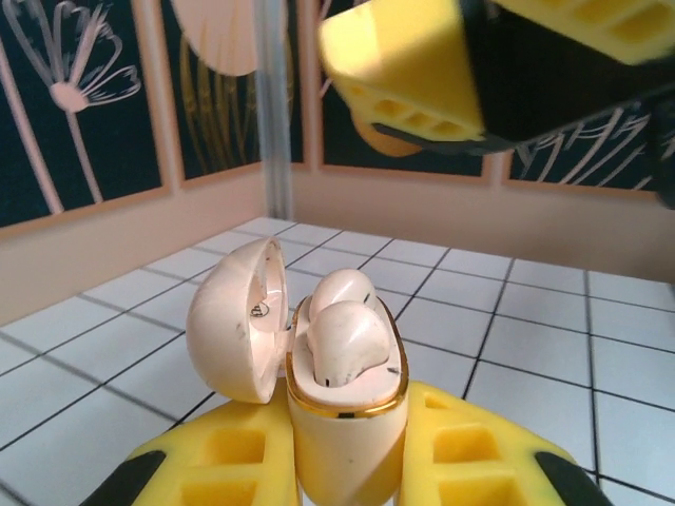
**Which is farther out, the charging case at (343,422) or the surface at (147,55)?
1) the charging case at (343,422) 2) the surface at (147,55)**
2

**Could you check if the surface at (623,414) is closer to the camera than 600 millimeters?
1) No 2) Yes**
2

**how much further is the surface at (546,187) than the surface at (303,484) from the cam
1) 3268 millimeters 2) 1036 millimeters 3) 584 millimeters 4) 1840 millimeters**
3

**What's the distance from my viewpoint to the surface at (377,452)?
1) 68 millimeters 2) 109 millimeters**
1

**The surface at (377,452) to the charging case at (343,422), how far?**
9 millimeters

